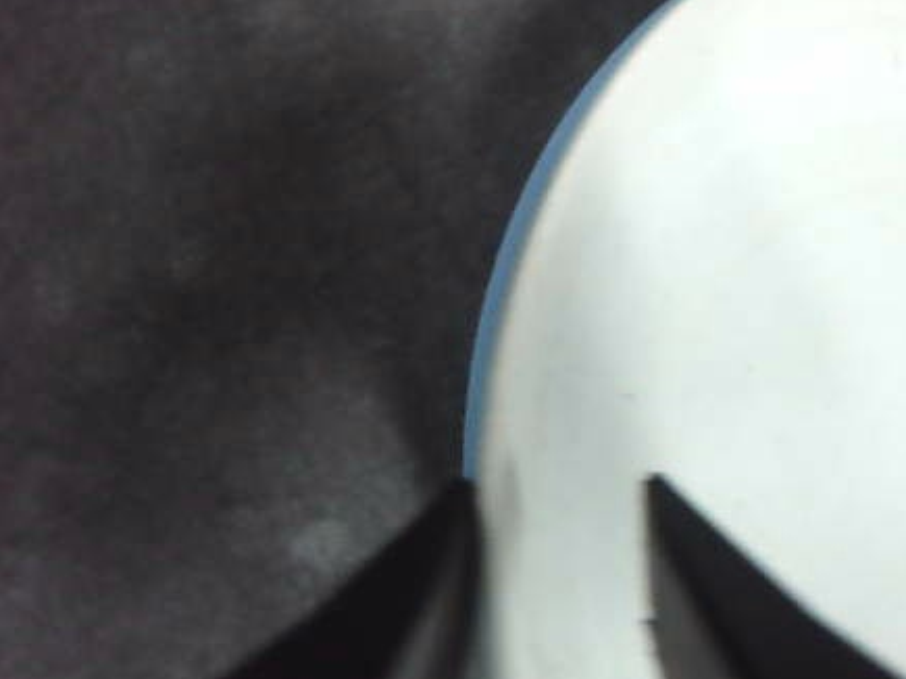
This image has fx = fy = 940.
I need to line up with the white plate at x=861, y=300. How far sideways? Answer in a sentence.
Seen from the wrist camera, the white plate at x=861, y=300 is offset from the fingertips by 57 mm right.
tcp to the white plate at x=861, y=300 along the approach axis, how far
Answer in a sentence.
In the gripper's forward direction, the gap from the tips to the white plate at x=861, y=300 measures 67 mm.
